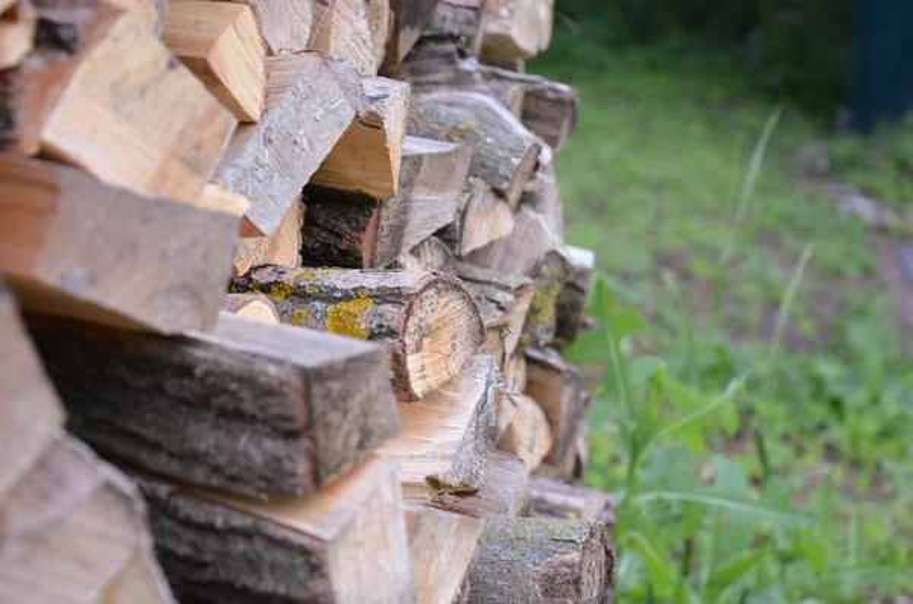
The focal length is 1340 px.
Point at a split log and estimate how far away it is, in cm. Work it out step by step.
Location: (225, 402)
Edge pixels: (55, 381), (396, 420)
Size in the image = sqrt((396 - 55)^2 + (420 - 381)^2) = 343 px
True size ≈ 27.0 cm
Distance from the camera = focal length * true size / size in the image = 1340 * 27.0 / 343 = 105.5 cm
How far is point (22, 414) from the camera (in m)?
0.89
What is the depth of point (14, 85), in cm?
98.9
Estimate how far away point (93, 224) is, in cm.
96.0
